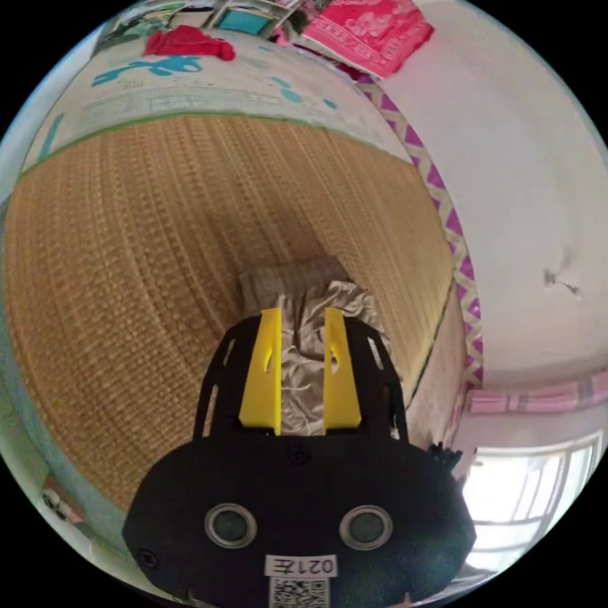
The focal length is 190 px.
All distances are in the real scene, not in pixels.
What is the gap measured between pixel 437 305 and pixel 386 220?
535 mm

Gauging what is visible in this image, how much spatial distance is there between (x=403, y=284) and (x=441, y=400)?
808 millimetres

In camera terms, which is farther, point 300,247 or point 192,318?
point 300,247

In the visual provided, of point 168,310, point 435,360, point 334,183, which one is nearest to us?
point 168,310

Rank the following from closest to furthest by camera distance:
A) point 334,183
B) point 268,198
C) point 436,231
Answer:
point 268,198 < point 334,183 < point 436,231

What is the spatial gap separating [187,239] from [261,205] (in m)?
0.136

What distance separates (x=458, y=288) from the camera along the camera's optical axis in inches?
52.75

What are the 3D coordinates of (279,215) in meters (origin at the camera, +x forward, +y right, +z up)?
(0.309, -0.041, 0.152)

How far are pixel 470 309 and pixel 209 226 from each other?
77.13 inches

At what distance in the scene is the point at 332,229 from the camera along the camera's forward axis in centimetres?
38.3

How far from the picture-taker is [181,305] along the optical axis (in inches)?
8.18

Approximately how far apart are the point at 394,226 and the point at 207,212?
0.591 meters

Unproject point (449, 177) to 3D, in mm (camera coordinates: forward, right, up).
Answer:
(1006, 1091, 960)

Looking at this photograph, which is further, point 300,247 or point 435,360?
point 435,360

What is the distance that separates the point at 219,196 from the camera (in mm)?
249

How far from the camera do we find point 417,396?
57.5 cm

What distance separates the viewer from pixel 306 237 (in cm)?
33.7

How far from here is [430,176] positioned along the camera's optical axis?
3.594 feet

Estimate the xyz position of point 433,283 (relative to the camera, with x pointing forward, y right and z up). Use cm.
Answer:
(80.0, 62.3, 9.9)

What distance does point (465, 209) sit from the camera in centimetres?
104.3

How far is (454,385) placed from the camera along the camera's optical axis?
1078 mm

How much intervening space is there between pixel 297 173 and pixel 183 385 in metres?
0.425

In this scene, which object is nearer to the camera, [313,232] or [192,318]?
[192,318]
